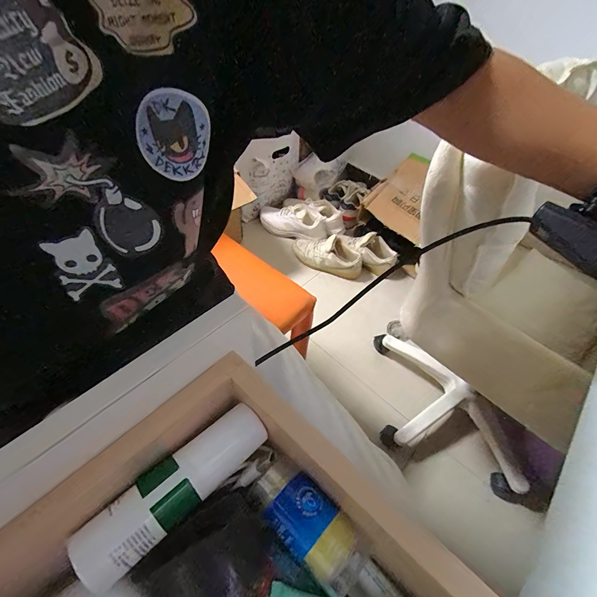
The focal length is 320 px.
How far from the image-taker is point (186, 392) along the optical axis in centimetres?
22.8

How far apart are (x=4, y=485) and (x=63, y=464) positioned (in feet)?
0.086

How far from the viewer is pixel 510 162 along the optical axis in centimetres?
27.5

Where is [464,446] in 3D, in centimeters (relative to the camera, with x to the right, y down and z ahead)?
(43.5, 38.8, 84.1)

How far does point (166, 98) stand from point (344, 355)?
916mm

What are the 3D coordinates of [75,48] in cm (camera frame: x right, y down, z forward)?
(-12.1, -13.5, 17.4)

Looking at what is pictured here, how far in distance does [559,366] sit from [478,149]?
30.9 centimetres

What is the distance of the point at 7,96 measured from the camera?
6.32 inches

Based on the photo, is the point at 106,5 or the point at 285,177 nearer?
the point at 106,5

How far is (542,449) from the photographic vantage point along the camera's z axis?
733mm

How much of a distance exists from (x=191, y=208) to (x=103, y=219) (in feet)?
0.212

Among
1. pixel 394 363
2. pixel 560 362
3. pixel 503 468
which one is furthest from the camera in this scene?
pixel 394 363

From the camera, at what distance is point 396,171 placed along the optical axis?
4.031ft

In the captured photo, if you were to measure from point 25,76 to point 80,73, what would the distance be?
29 millimetres

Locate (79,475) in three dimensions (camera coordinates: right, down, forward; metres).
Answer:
(-0.133, 0.108, 0.195)

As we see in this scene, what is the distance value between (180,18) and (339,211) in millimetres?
1161

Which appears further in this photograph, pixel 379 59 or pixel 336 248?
pixel 336 248

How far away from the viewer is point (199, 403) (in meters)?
0.226

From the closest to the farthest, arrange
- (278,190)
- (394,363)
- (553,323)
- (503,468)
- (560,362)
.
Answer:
1. (560,362)
2. (553,323)
3. (503,468)
4. (394,363)
5. (278,190)

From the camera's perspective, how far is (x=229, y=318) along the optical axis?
226mm

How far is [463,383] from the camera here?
0.858 m

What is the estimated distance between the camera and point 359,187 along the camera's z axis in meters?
1.388

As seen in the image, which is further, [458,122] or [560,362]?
[560,362]
